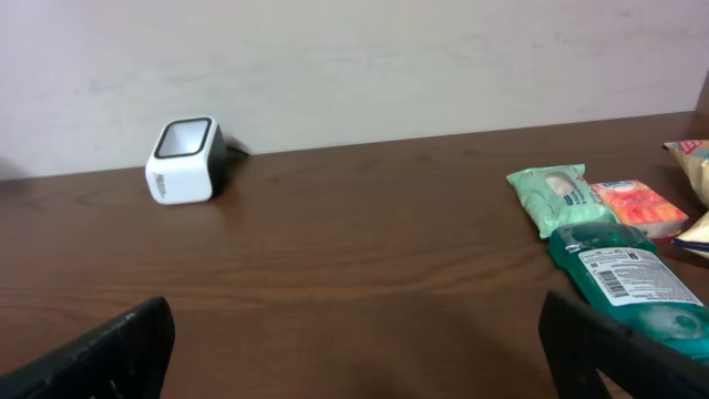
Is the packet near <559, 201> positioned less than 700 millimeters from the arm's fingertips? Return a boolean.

True

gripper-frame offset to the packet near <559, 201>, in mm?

Right 214 millimeters / down 85 millimeters / forward 265 millimeters.

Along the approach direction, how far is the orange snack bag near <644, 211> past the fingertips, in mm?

243 millimeters.

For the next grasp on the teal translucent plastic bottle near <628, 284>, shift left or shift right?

Right.

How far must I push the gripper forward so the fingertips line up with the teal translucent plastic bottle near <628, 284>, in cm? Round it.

14 centimeters.

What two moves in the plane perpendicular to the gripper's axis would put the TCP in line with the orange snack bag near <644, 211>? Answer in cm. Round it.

Right 29 centimeters / down 9 centimeters.

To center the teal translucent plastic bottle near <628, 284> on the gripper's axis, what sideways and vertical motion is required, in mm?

Right 205 millimeters / down 97 millimeters.

